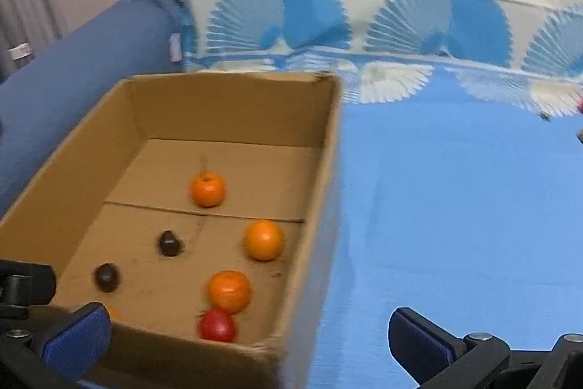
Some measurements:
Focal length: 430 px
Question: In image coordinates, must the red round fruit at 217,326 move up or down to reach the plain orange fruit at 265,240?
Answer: up

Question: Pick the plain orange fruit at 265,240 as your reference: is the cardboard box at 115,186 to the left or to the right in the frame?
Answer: left

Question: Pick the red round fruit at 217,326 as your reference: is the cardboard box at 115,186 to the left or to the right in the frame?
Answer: left

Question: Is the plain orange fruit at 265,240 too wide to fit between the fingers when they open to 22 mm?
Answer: yes

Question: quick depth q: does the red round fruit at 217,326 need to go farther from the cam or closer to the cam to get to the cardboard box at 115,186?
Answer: farther

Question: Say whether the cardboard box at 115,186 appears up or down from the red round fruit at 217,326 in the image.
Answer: up

